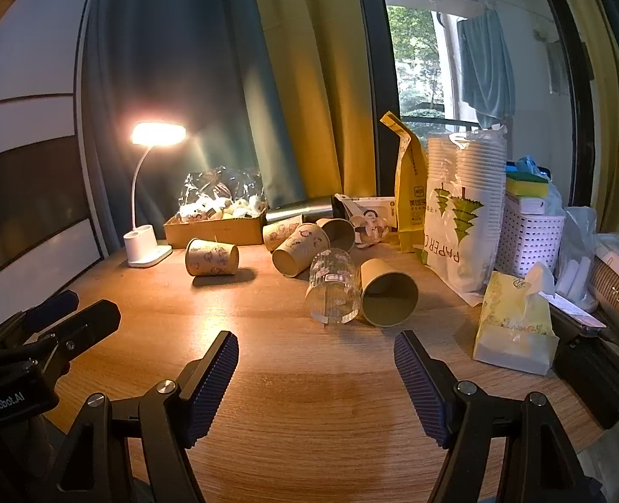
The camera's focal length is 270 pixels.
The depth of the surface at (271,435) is 18.1 centimetres.
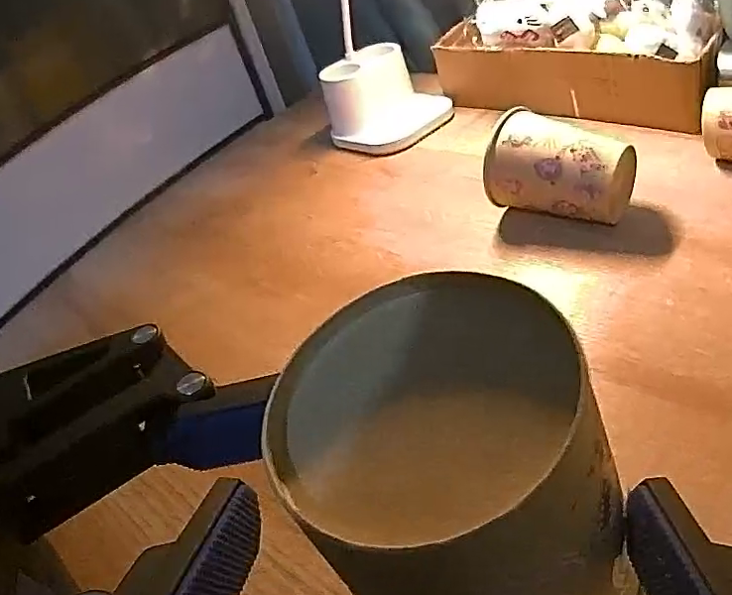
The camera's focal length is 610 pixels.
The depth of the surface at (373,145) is 53.9 centimetres.
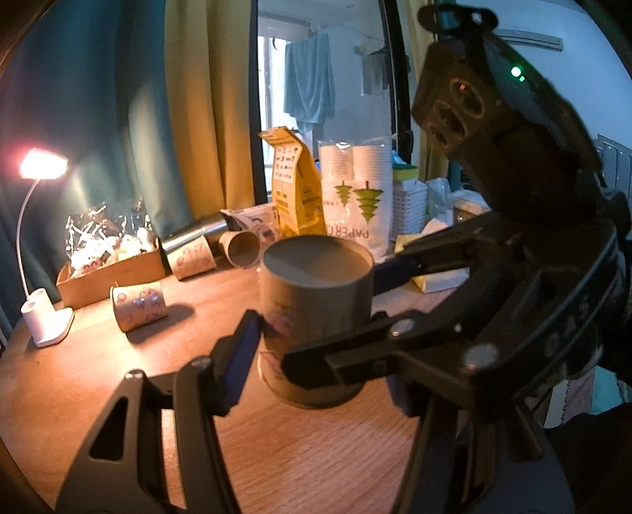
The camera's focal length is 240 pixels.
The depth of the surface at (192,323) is 30.9 centimetres.
